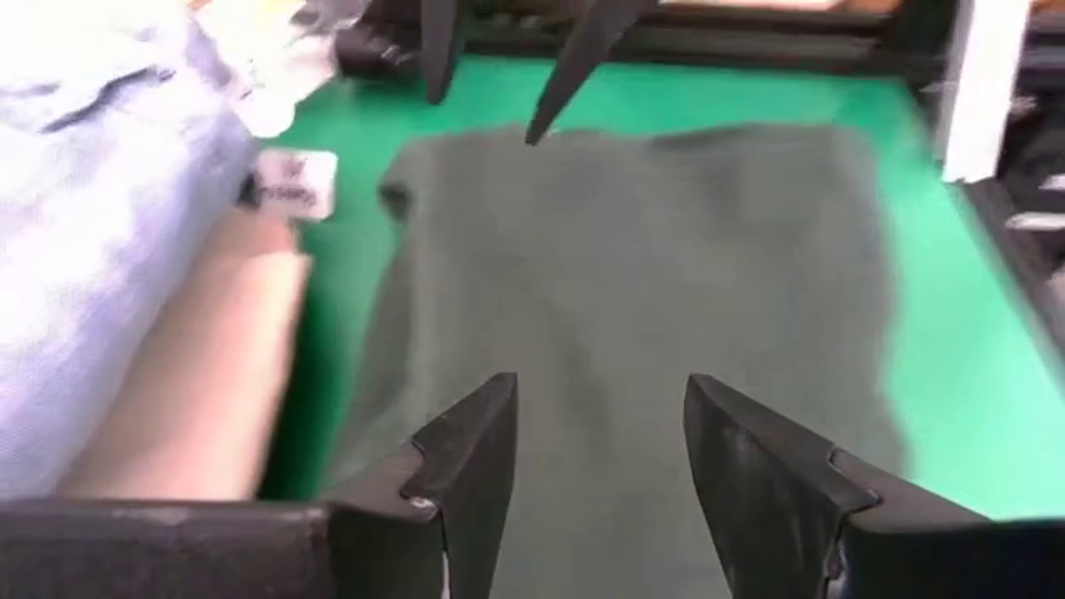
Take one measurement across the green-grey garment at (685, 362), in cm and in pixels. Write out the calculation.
Real span ≈ 23.4 cm
Edge pixels: (361, 365), (881, 361)
Apparent span = √((881 − 361)² + (365 − 361)²) = 520 px
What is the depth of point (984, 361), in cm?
24.1
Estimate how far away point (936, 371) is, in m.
0.24
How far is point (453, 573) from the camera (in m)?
0.06
